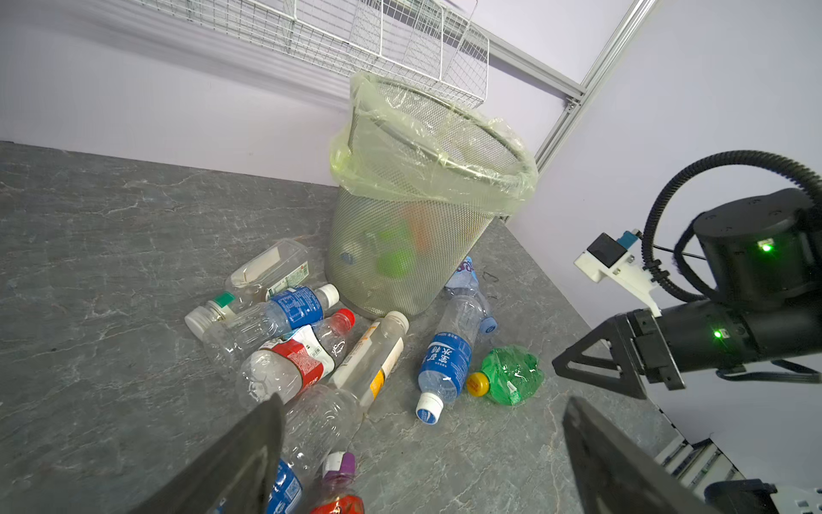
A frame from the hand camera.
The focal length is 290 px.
If we only count the gripper's forward direction, how far is the blue-labelled bottle at <443, 372> from the fingertips, in cm? Use a full sentence.
Measured along the approach axis, the fingertips are short of the blue-labelled bottle at <443, 372> by 21.8 centimeters.
Does the TCP fall short of the yellow cap after 10 centimeters along its heading? (Y/N)
Y
How should I move, left or right, to get my gripper in line with the yellow cap? Use a full sentence.
The side of the gripper that the yellow cap is on is the right.
State whether the blue-labelled bottle at <443, 372> appears left or right of the gripper. Use a full sentence.
To bring the tool in line with the blue-labelled bottle at <443, 372>, nudge it right.
